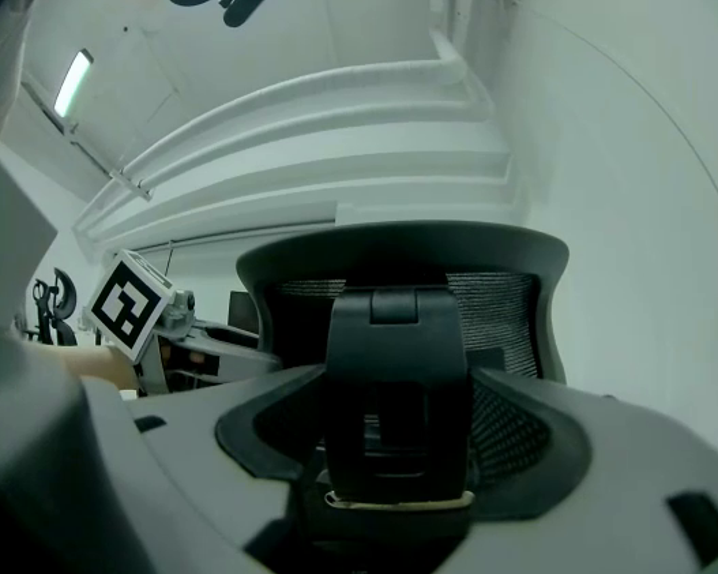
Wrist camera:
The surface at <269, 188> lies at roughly 121 cm from the camera.
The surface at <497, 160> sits 85 cm from the camera.
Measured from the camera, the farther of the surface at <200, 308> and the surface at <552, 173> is the surface at <200, 308>.
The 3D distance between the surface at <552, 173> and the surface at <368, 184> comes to 93 cm.
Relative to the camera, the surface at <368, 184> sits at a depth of 106 cm.
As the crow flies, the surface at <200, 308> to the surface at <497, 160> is 214 cm.
